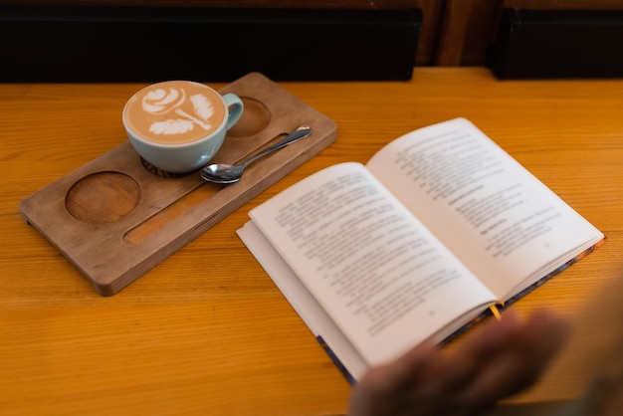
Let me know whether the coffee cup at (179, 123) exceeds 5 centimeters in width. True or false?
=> True
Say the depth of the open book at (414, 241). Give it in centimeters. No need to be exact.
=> Roughly 89 centimeters from the viewpoint.
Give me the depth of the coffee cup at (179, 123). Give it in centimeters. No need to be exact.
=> Roughly 93 centimeters from the viewpoint.
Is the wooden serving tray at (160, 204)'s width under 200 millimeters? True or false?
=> True
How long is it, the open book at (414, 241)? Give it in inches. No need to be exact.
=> My estimate is 11 inches.
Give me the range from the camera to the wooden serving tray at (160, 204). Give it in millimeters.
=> It's about 930 millimeters away.
